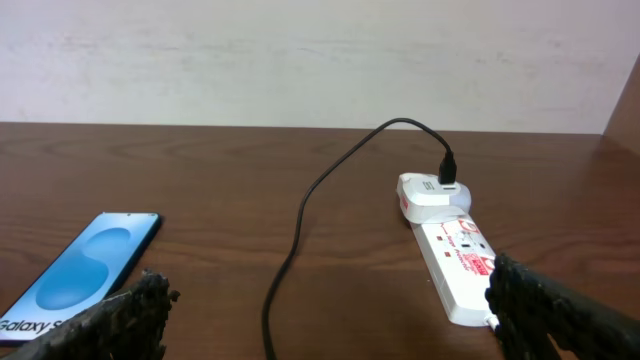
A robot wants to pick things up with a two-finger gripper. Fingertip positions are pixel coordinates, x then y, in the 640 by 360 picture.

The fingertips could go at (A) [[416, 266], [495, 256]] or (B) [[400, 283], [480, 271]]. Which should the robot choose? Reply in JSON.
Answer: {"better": "A", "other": "finger_hits_object"}

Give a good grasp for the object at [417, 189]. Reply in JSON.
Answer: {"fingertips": [[415, 246], [490, 238]]}

